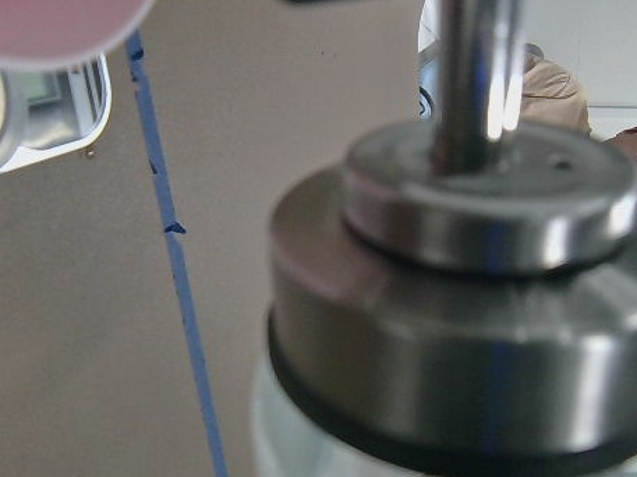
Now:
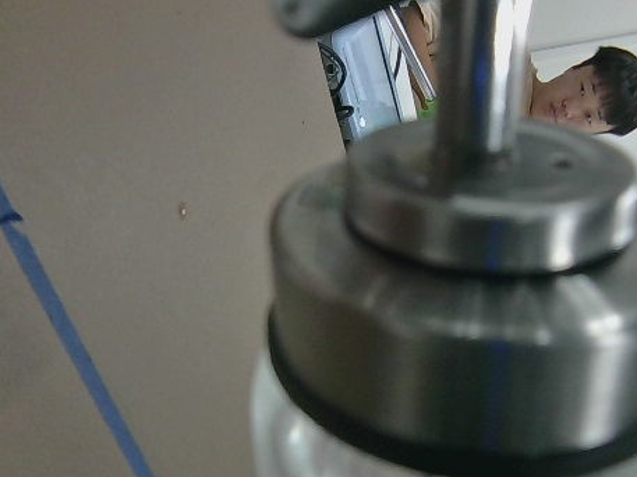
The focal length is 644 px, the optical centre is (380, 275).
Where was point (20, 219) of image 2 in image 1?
[180, 231]
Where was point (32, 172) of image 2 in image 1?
[195, 188]
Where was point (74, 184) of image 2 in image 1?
[222, 202]
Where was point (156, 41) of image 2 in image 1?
[303, 76]
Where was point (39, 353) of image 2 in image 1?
[170, 352]
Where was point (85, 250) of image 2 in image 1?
[219, 262]
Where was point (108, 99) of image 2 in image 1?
[259, 127]
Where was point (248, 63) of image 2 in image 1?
[365, 102]
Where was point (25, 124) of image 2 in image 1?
[198, 145]
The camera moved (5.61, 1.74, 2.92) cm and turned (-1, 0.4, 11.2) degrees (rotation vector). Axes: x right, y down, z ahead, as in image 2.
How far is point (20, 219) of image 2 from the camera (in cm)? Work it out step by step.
In image 1: (180, 231)
Lens distortion: small
Without the rotation = (180, 231) rotated by (1, -0.4, -11.2) degrees = (169, 260)
Disparity in x = 169 - 20 = 149 px
Pixels from centre = 169 - 380 = -211 px
Depth = (focal length * move right - pixels from centre * move ahead) / disparity = (644 * 5.61 - (-211) * 2.92) / 149 = (3612.84 - (-616.12)) / 149 = 4228.96 / 149 = 28.4 cm
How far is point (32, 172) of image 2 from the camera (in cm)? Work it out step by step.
In image 1: (195, 188)
Lens distortion: small
Without the rotation = (195, 188) rotated by (1, -0.4, -11.2) degrees = (175, 215)
Disparity in x = 175 - 32 = 143 px
Pixels from centre = 175 - 380 = -205 px
Depth = (focal length * move right - pixels from centre * move ahead) / disparity = (644 * 5.61 - (-205) * 2.92) / 143 = (3612.84 - (-598.6)) / 143 = 4211.44 / 143 = 29.5 cm
